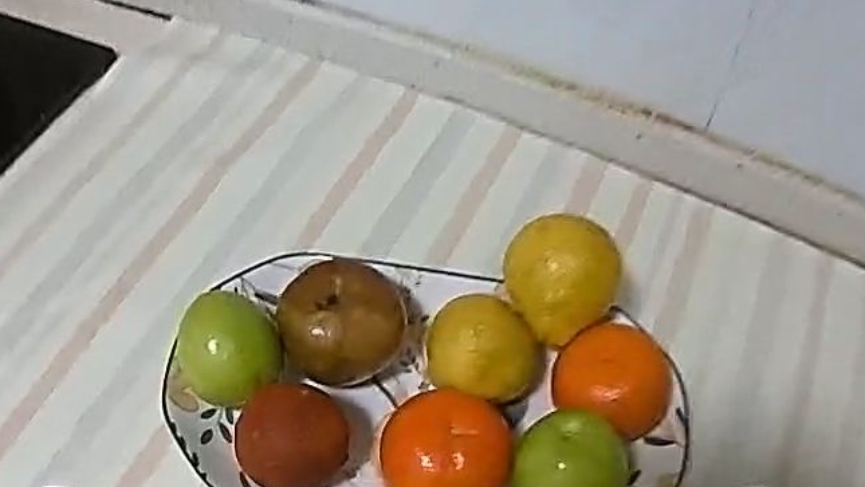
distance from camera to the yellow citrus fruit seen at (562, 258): 40.5 centimeters.
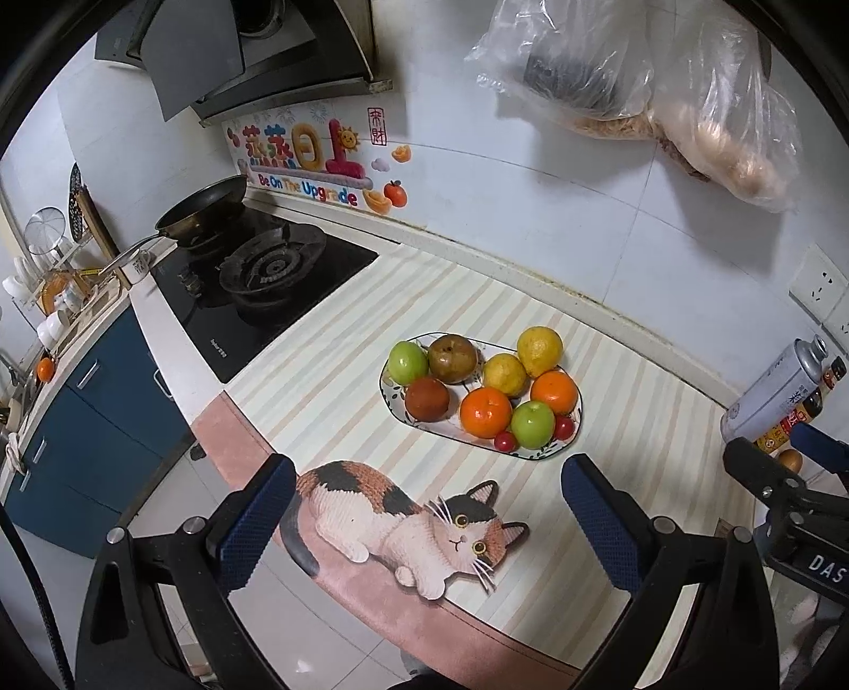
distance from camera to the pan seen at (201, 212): 61.8 centimeters.
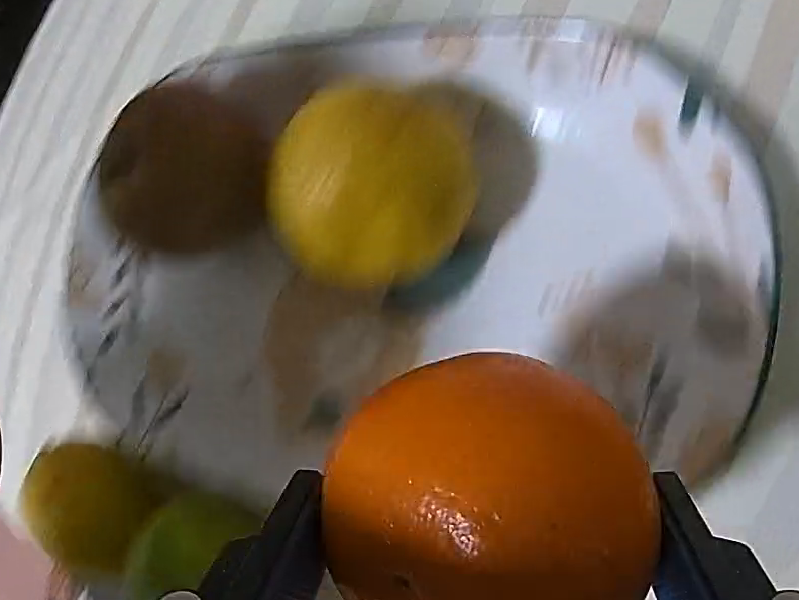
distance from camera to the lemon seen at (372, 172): 15.2 centimeters.
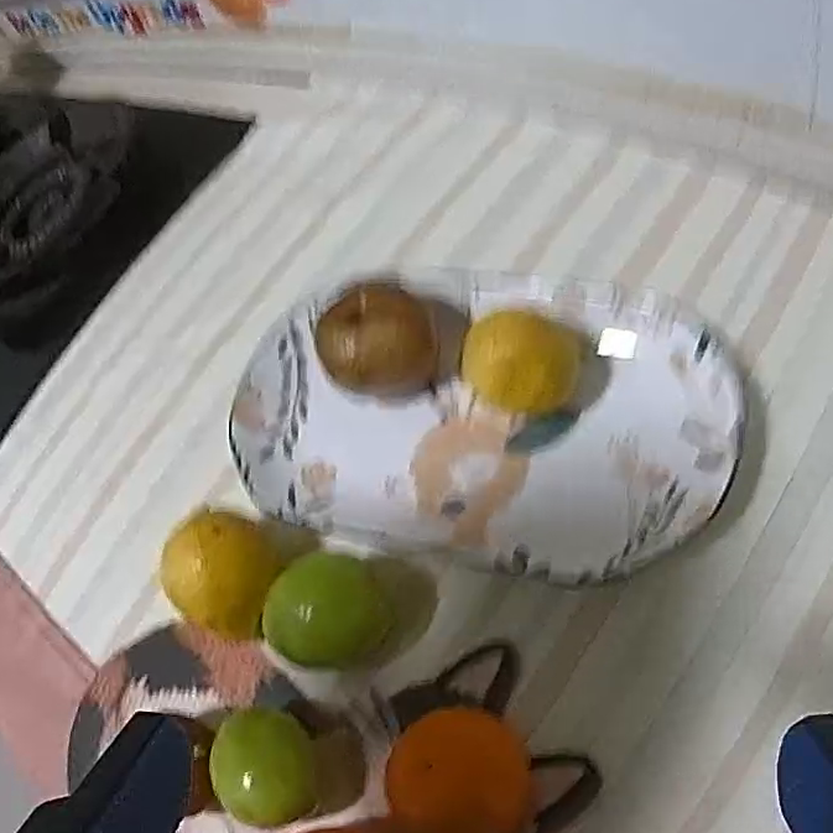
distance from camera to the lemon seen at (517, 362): 35.2 centimeters.
